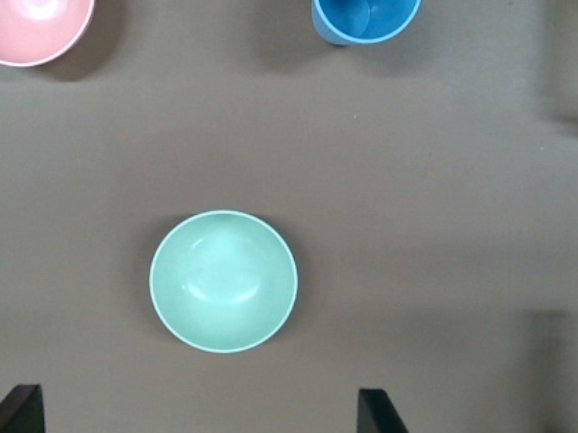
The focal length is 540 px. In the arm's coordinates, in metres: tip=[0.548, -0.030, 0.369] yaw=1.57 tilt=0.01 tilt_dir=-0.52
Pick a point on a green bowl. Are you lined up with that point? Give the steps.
Green bowl: at (224, 280)
Going straight down, the gripper lands at: (227, 221)
Offset right in the picture ≈ -0.004 m
Offset up in the picture ≈ -0.062 m
Picture right, in the arm's axes = (cos(yaw), sin(yaw)) = (cos(1.57), sin(1.57)) = (0.001, 1.000)
Picture up, in the arm's axes = (-sin(yaw), cos(yaw)) = (-1.000, 0.001)
Move = offset right · picture right + offset up · picture up = -0.004 · (0.001, 1.000) + (-0.062) · (-1.000, 0.001) = (0.062, -0.004) m
Goal = tip + move = (0.548, -0.030) + (0.062, -0.004) = (0.610, -0.034) m
Distance to move = √(0.062² + (-0.004)²) = 0.062 m
Lined up (within 0.02 m)? 0.062 ≥ 0.02, so no
